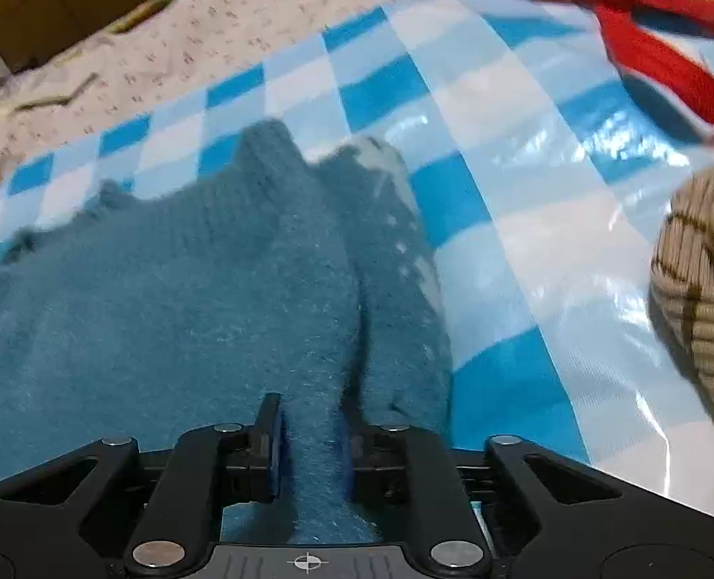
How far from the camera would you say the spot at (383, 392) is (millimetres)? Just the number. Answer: 153
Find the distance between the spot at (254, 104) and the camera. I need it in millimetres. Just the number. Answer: 357
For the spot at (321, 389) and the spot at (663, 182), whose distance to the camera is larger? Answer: spot at (663, 182)
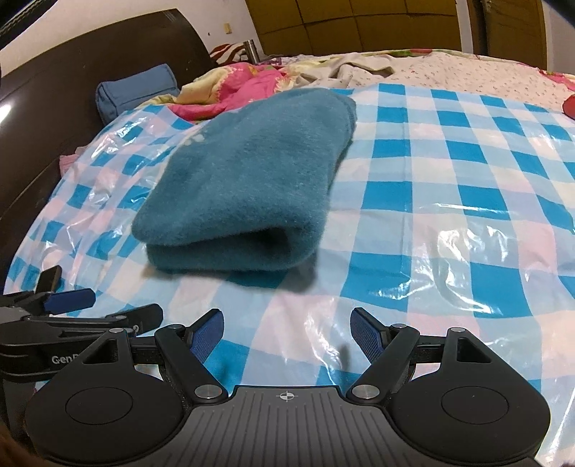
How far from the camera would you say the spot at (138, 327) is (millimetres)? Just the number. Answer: 149
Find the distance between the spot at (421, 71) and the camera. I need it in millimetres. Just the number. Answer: 496
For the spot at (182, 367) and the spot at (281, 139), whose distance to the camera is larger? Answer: spot at (281, 139)
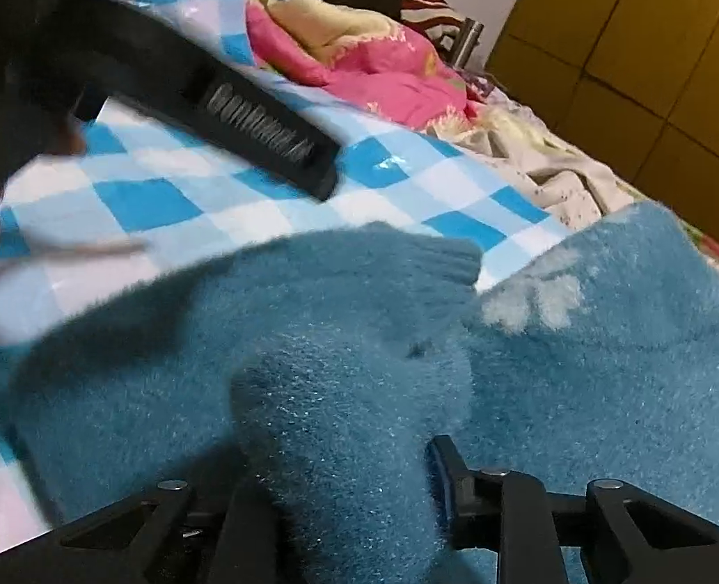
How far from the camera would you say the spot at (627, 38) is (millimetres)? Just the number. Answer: 1748
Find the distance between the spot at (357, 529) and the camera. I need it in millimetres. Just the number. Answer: 83
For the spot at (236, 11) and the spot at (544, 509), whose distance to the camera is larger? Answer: spot at (236, 11)
